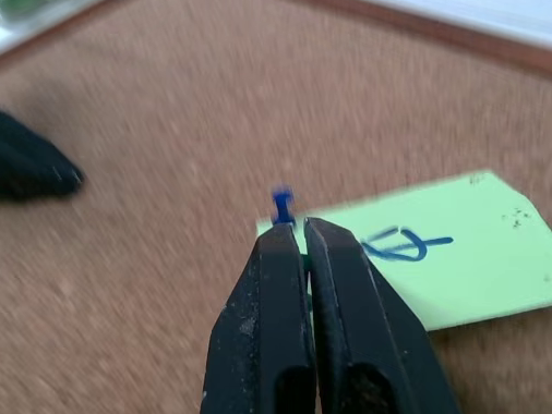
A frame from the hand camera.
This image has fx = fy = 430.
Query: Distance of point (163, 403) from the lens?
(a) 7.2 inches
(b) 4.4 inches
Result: b
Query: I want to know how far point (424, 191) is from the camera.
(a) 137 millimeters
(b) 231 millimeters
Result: a
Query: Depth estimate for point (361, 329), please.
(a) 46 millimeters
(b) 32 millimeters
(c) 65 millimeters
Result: c
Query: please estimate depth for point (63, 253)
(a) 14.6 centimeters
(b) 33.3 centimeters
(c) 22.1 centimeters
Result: a
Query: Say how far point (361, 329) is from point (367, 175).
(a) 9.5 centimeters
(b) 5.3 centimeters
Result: a
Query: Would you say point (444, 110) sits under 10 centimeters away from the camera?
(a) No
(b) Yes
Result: a
